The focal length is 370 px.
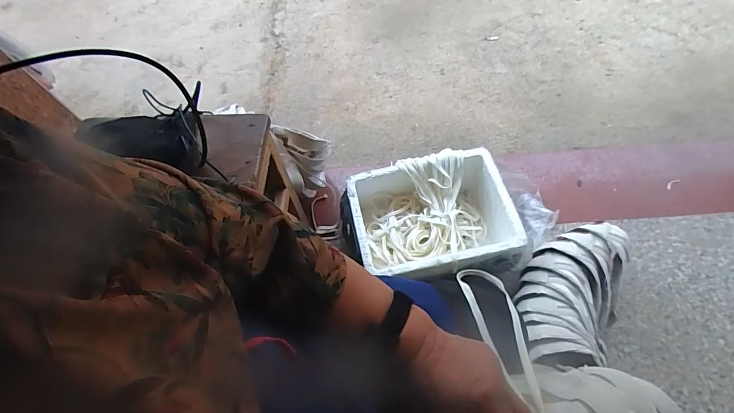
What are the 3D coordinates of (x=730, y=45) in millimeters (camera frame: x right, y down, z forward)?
(1281, -569, 1333)

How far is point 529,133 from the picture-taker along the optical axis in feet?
3.637

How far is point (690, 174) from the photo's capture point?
1.008m

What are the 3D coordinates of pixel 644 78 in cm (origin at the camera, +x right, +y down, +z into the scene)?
(92.3, -42.8, 125.2)

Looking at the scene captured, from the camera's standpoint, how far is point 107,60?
1485mm

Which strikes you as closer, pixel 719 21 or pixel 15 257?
pixel 15 257

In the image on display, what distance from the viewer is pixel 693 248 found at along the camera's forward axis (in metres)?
0.910

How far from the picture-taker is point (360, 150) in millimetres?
1103

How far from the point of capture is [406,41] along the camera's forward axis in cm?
138.8

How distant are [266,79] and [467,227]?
0.898 metres

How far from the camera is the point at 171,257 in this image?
9.09 inches

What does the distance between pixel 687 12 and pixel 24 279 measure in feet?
6.724

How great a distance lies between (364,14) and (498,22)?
0.537 meters

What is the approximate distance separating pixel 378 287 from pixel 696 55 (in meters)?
1.583

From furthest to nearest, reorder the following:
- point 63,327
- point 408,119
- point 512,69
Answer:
point 512,69, point 408,119, point 63,327

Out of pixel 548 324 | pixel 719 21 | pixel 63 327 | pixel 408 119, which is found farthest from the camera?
pixel 719 21

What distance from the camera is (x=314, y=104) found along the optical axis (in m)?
1.213

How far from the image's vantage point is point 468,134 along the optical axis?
1.118m

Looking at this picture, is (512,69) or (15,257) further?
(512,69)

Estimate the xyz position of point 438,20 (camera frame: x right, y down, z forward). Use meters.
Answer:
(0.277, -0.725, 1.442)

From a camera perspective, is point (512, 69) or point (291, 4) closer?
point (512, 69)

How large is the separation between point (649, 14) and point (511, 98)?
78.8 centimetres

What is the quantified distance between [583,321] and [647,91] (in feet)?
3.008
